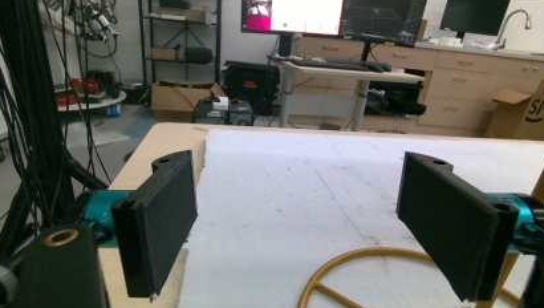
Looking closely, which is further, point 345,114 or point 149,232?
point 345,114

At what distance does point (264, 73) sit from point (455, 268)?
255.8 cm

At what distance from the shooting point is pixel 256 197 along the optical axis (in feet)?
0.946

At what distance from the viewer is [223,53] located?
9.830 ft

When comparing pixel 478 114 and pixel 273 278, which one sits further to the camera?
pixel 478 114

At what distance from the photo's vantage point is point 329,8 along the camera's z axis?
5.310ft

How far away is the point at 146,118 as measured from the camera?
9.022ft

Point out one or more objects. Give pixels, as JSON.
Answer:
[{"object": "tan wire hoop", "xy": [360, 275]}]

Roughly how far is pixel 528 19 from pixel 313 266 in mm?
3804

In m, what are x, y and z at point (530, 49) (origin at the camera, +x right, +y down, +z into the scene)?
(2.570, -1.039, 2.885)

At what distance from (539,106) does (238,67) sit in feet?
8.342

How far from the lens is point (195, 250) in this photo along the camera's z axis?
0.205 metres

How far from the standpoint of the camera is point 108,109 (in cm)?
257.5

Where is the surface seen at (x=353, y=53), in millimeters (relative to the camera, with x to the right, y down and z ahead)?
(593, -730, 2097)

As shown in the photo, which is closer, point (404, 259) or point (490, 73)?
point (404, 259)

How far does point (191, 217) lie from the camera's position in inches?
3.76

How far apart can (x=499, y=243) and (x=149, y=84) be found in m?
3.320

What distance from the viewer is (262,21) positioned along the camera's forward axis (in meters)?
1.629
